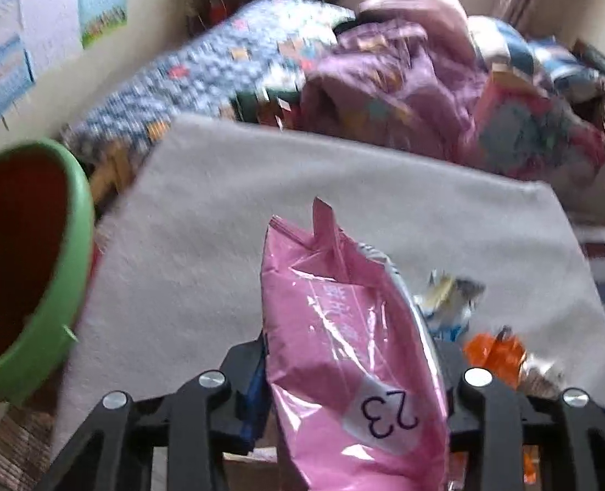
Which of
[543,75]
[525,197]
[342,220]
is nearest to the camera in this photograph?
[342,220]

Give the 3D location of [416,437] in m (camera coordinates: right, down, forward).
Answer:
(0.025, 0.046, 0.068)

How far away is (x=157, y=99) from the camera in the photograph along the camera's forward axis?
0.93m

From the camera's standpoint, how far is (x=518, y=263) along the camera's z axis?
0.32 meters

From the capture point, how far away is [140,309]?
234 millimetres

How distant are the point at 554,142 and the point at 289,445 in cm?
84.8

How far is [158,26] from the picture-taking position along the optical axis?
1927 millimetres

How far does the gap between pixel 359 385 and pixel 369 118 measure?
87.2 cm

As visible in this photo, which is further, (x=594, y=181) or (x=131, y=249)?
(x=594, y=181)

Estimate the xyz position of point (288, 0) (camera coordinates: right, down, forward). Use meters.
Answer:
(-0.148, -1.612, 1.815)

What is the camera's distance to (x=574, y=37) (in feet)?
5.20

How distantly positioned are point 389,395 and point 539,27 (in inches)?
122.52

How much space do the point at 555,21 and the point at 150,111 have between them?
2967mm

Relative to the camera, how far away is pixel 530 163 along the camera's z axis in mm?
669

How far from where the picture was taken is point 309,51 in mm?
1309

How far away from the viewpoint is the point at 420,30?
3.756 feet

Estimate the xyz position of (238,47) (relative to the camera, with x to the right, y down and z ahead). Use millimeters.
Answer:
(-294, -825, 1237)

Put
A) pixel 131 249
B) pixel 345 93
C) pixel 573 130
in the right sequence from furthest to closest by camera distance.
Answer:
pixel 345 93, pixel 573 130, pixel 131 249

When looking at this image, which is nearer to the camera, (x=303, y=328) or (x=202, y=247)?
(x=303, y=328)

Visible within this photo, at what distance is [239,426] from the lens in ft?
0.23

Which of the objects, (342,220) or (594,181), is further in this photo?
(594,181)

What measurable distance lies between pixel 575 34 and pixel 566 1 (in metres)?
0.34

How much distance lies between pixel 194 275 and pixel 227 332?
0.05 metres
